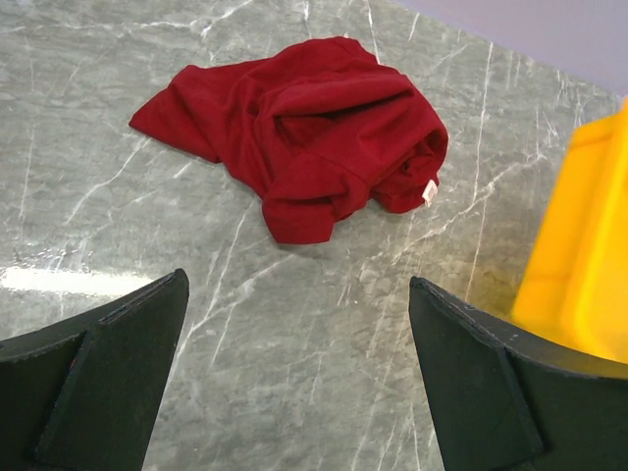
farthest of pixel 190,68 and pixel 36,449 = pixel 190,68
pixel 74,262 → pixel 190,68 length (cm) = 22.4
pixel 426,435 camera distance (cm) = 41.6
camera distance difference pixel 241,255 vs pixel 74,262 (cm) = 5.8
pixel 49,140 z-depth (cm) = 34.6
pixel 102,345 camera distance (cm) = 9.0
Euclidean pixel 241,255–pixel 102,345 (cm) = 29.8
